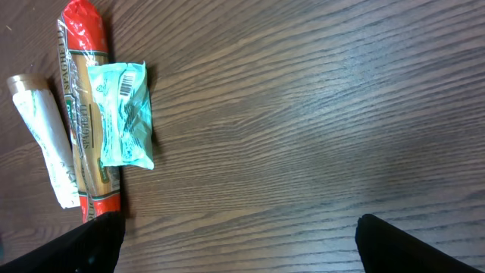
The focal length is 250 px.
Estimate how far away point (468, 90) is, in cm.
16.4
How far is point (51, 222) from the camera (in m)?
0.452
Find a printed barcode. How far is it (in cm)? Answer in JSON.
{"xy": [129, 76], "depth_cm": 27.7}
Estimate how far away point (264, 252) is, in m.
0.251
